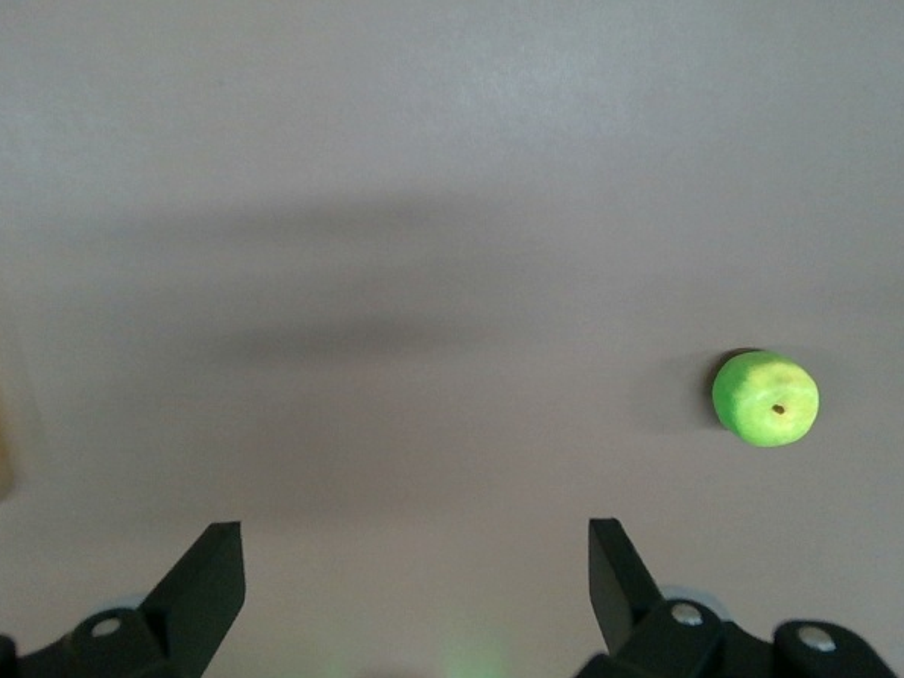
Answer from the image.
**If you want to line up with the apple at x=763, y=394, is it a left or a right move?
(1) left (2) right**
2

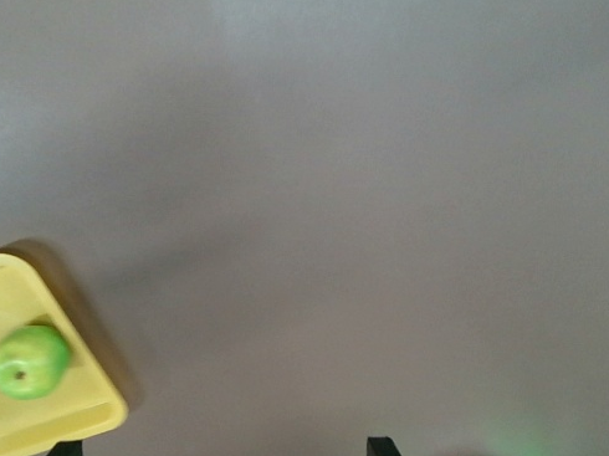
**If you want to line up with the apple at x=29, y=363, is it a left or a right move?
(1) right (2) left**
2

